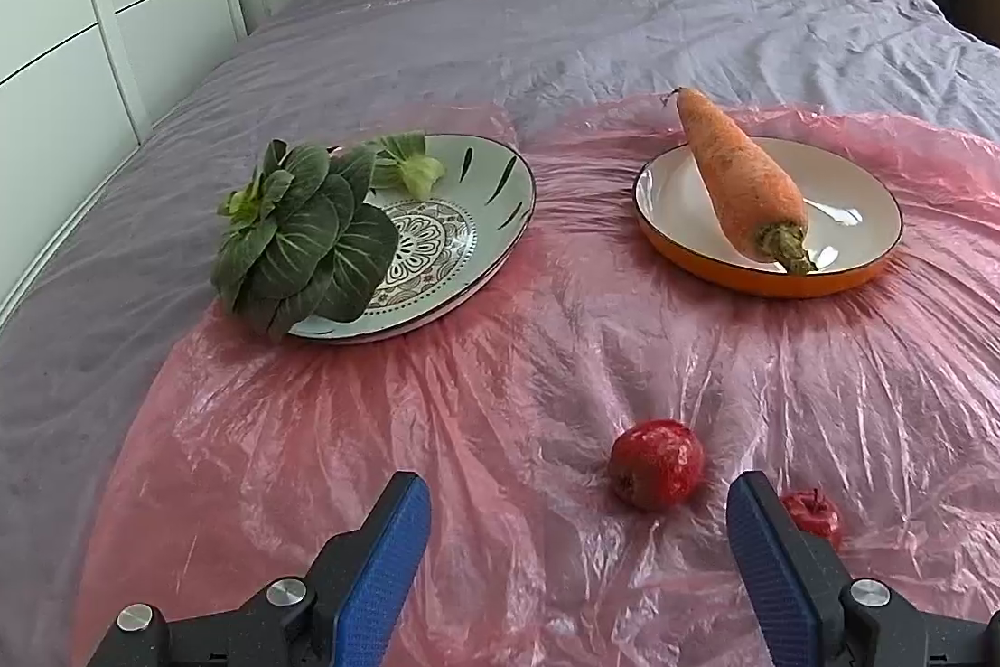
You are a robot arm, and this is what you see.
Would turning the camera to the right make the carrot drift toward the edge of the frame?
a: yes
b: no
b: no
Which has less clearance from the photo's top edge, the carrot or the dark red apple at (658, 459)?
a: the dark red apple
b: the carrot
b: the carrot
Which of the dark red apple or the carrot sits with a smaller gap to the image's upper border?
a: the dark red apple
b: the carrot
b: the carrot
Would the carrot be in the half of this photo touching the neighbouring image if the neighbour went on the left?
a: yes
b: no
b: no
